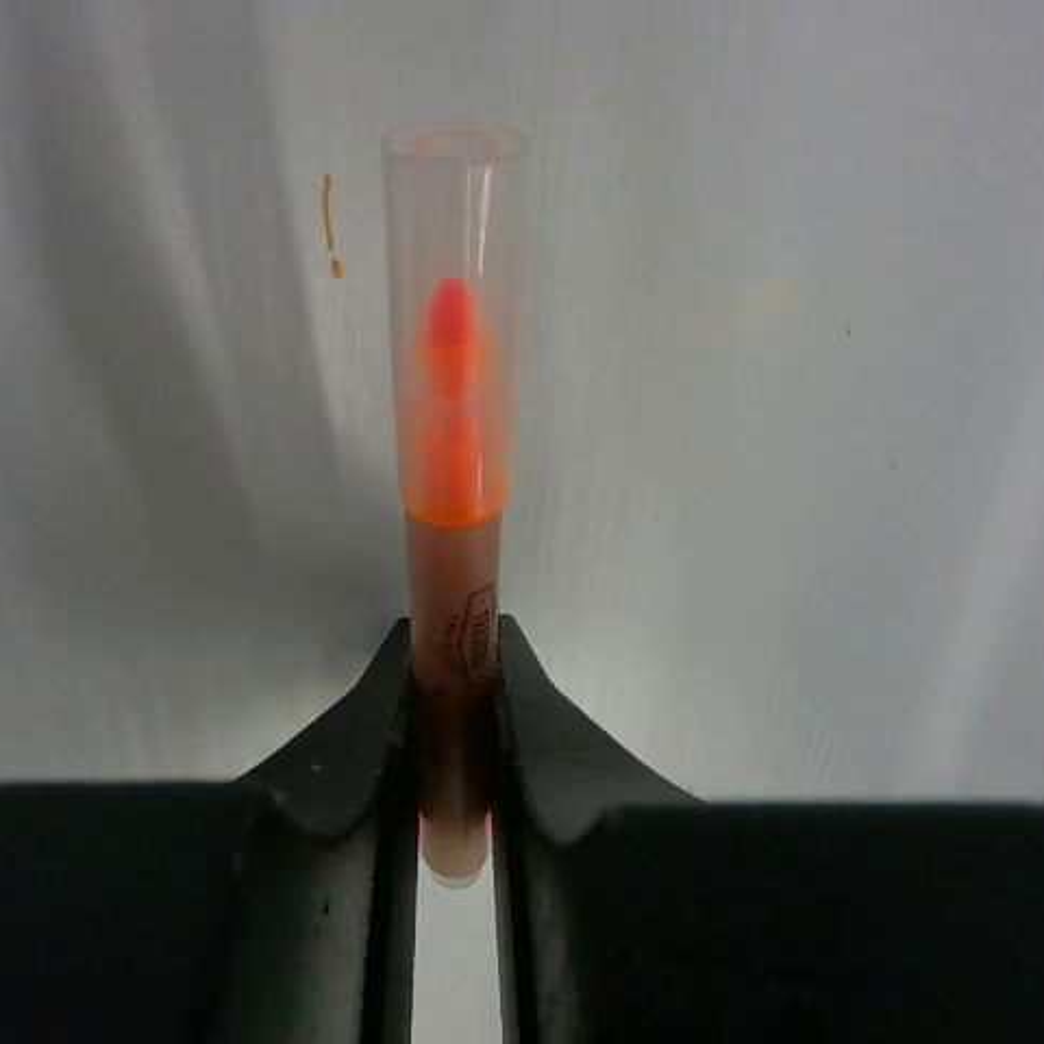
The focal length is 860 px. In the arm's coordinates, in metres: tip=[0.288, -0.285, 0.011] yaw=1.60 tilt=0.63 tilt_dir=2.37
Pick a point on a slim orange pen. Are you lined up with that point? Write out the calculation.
Slim orange pen: pixel (442, 425)
Spot straight below the gripper: (439, 616)
Error right in the image ≈ -0.016 m
Error up in the image ≈ 0.049 m
Image right, in the arm's axes = (cos(yaw), sin(yaw)) = (cos(1.60), sin(1.60)) = (-0.029, 1.000)
Image up, in the arm's axes = (-sin(yaw), cos(yaw)) = (-1.000, -0.029)
Move = error right × image right + error up × image up = -0.016 × (-0.029, 1.000) + 0.049 × (-1.000, -0.029) = (-0.049, -0.017) m
New position = tip + move = (0.288, -0.285) + (-0.049, -0.017) = (0.239, -0.302) m
Length of the move = √((-0.049)² + (-0.017)²) = 0.052 m
Lined up (within 0.02 m)? 0.052 ≥ 0.02, so no
